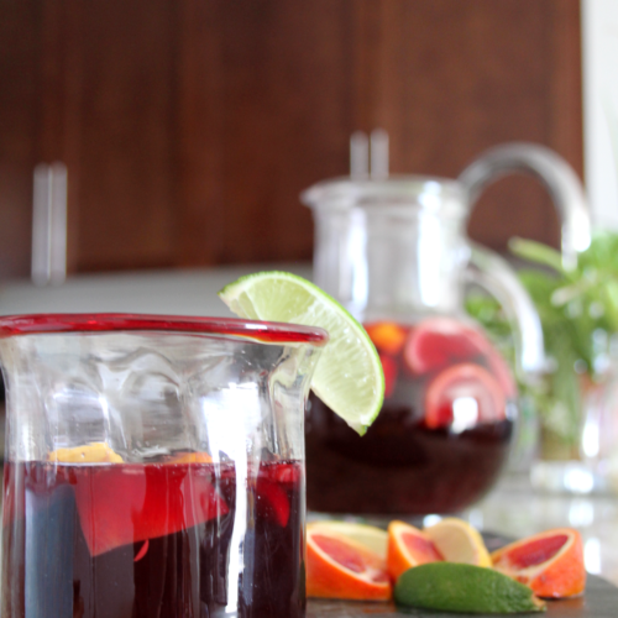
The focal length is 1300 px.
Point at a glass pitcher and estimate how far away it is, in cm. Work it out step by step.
Location: (424, 333)
Edges: (394, 511), (480, 158)
Apparent size = sqrt((480 - 394)^2 + (511 - 158)^2) = 363 px
Physical size ≈ 23.0 cm
Distance = focal length * physical size / apparent size = 1300 * 23.0 / 363 = 82.4 cm
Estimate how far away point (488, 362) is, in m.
0.83
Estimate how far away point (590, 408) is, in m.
1.04
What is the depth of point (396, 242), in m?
0.85
